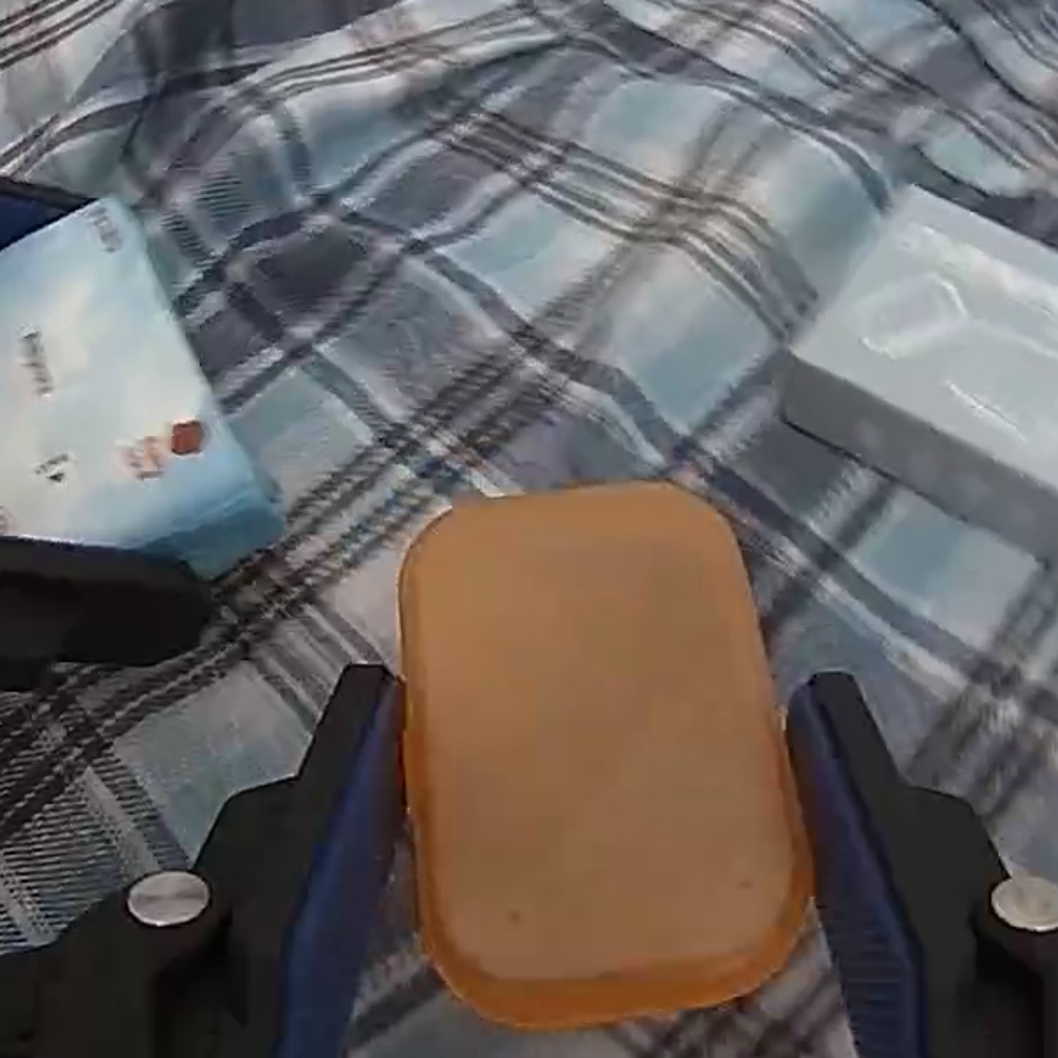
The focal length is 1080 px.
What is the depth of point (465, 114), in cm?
23.1
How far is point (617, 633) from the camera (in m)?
0.112
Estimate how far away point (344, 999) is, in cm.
7.9
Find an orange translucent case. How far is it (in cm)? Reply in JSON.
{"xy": [596, 750], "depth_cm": 10.4}
